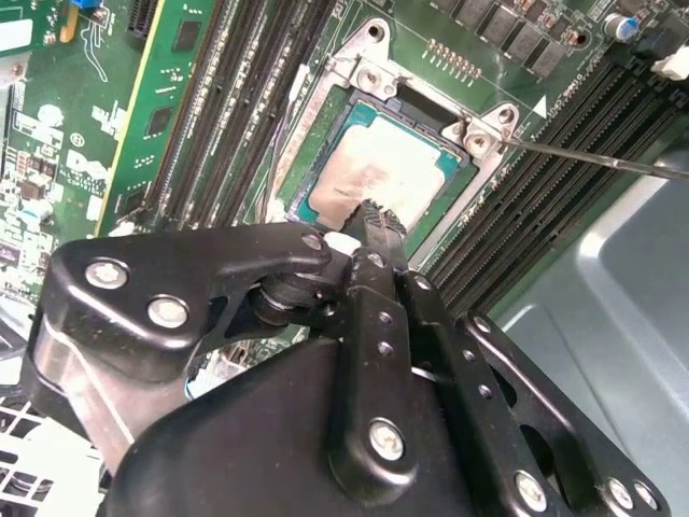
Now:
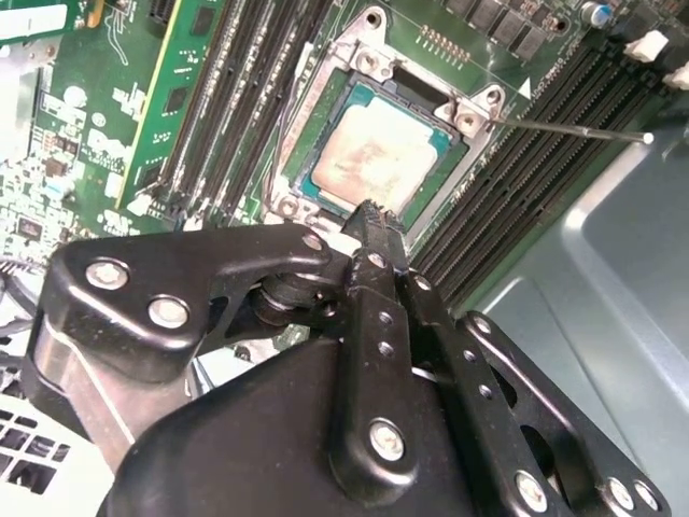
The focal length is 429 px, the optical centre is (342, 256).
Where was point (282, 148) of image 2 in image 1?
[277, 170]
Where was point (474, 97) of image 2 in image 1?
[485, 116]
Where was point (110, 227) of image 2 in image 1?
hidden
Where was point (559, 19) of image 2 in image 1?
[579, 33]
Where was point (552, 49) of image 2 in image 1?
[571, 64]
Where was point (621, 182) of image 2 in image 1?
[643, 206]
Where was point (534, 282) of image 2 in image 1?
[547, 310]
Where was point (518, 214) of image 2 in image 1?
[530, 239]
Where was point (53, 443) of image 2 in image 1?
[34, 479]
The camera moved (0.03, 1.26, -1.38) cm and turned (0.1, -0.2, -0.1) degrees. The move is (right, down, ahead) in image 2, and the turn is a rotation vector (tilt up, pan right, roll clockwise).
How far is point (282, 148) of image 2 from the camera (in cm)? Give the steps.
Match in image 1: (277, 170)
Lens distortion: small
Corrected for the turn = (277, 170) rotated by (-0.1, 0.2, 0.1) degrees = (279, 171)
Parallax in y = 171 - 148 = 23 px
Pixels from centre = 171 - 256 = -85 px
Depth = (focal length · move down - pixels from centre · move ahead) / parallax = (429 · 1.26 - (-85) · (-1.38)) / 23 = (540.54 - 117.3) / 23 = 423.24 / 23 = 18.4 cm
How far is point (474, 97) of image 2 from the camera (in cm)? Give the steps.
Match in image 1: (485, 116)
Lens distortion: small
Corrected for the turn = (485, 116) rotated by (-0.1, 0.2, 0.1) degrees = (487, 117)
Parallax in y = 117 - 97 = 20 px
Pixels from centre = 117 - 256 = -139 px
Depth = (focal length · move down - pixels from centre · move ahead) / parallax = (429 · 1.26 - (-139) · (-1.38)) / 20 = (540.54 - 191.82) / 20 = 348.72 / 20 = 17.4 cm
